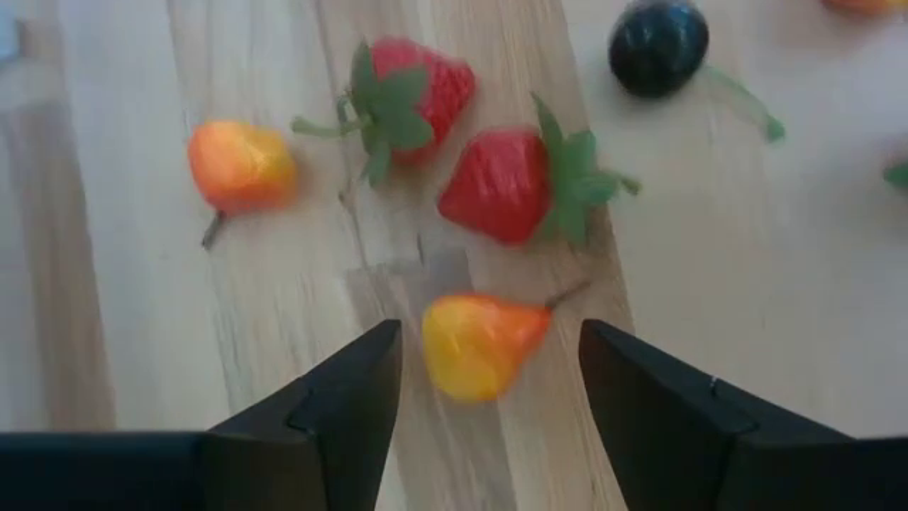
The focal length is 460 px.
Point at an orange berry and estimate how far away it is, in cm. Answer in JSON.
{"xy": [243, 165], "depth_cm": 12.6}
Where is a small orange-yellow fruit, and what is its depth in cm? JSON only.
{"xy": [477, 345], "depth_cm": 11.2}
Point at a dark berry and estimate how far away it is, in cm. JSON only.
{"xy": [657, 46], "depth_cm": 11.3}
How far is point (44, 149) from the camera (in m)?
0.165
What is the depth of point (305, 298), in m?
0.146
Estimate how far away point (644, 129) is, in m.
0.132
